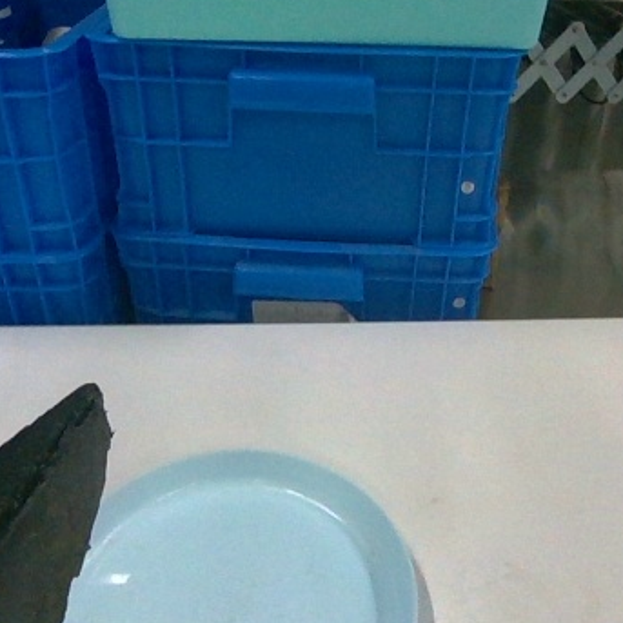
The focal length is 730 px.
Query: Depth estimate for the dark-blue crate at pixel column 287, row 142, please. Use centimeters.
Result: 54.8 cm
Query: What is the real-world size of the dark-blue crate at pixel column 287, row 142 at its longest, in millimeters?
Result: 292 mm
